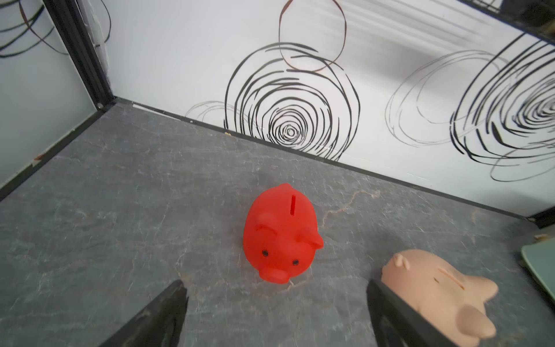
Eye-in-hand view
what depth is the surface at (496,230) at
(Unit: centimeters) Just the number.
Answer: 47.6
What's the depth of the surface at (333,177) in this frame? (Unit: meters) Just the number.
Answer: 0.447
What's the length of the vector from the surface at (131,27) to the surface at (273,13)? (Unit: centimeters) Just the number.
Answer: 27.7
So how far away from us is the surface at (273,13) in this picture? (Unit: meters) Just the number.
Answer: 0.331
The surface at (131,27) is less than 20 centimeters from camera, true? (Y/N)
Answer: N
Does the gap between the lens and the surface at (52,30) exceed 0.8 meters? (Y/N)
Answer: N
